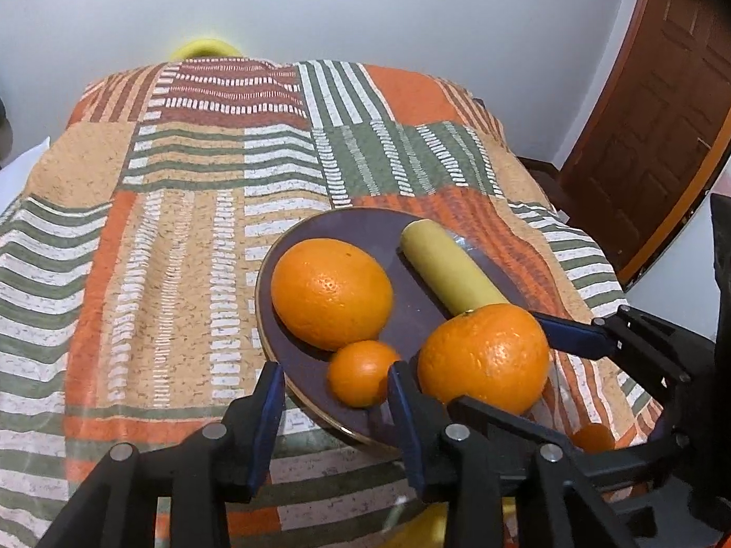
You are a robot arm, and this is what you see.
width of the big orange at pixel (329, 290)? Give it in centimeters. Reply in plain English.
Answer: About 6.0 cm, judging by the image.
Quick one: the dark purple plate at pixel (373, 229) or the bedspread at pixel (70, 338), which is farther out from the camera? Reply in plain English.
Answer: The dark purple plate.
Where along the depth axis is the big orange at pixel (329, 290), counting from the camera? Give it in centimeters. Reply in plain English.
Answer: Its depth is about 14.6 cm.
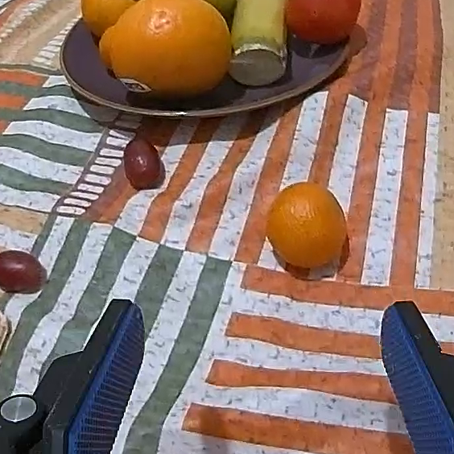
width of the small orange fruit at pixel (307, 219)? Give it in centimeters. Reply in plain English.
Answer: About 3.4 cm, judging by the image.
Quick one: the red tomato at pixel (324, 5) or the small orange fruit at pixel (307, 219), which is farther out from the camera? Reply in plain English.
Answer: The red tomato.
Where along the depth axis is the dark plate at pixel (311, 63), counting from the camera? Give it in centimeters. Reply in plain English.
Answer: Its depth is about 30.0 cm.
